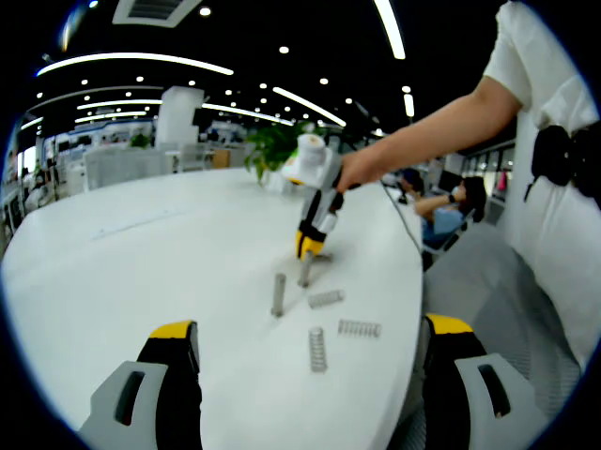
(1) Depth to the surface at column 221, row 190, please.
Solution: That's 69.9 cm.
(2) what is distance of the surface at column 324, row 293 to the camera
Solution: Maybe 27.5 cm.
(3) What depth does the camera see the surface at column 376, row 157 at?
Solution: Approximately 27.2 cm.
